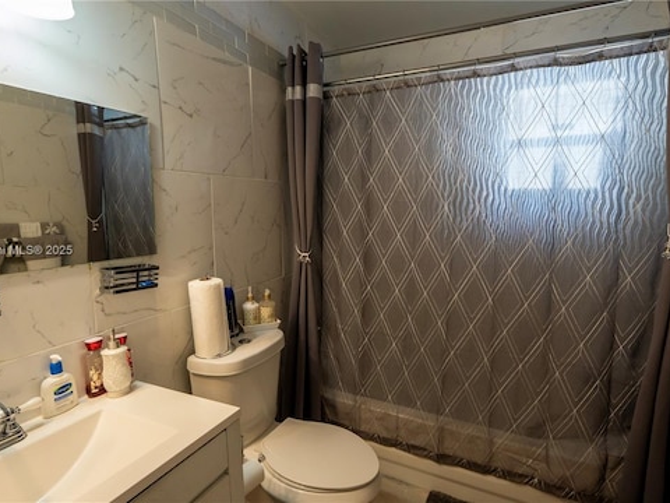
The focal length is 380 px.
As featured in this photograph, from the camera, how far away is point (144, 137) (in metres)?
1.21

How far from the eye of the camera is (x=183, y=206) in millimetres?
1361

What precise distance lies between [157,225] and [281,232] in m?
0.70

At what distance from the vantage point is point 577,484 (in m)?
1.50

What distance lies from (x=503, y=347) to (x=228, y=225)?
125 cm

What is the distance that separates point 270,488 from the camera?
4.18 feet

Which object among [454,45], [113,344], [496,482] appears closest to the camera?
[113,344]

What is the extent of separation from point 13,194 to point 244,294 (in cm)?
90

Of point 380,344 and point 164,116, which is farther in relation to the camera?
point 380,344

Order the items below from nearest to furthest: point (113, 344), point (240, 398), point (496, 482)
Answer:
point (113, 344) < point (240, 398) < point (496, 482)

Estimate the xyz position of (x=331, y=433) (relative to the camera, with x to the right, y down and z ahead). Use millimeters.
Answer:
(-12, 719, 1496)

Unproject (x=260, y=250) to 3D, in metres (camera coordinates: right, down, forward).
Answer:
(-0.34, 0.00, 1.75)

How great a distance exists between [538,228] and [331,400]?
126 cm

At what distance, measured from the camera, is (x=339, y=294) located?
1.85 metres

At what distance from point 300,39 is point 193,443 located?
1.95 meters

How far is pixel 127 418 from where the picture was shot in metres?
0.98

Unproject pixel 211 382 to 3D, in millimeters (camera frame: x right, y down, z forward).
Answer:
(-418, 443, 1295)

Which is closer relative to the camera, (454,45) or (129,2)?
(129,2)

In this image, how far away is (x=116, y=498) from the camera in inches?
26.8

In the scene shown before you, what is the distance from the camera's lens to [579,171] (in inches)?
54.7

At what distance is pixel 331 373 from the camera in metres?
1.92

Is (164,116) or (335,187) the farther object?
(335,187)

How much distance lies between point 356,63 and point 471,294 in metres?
1.37
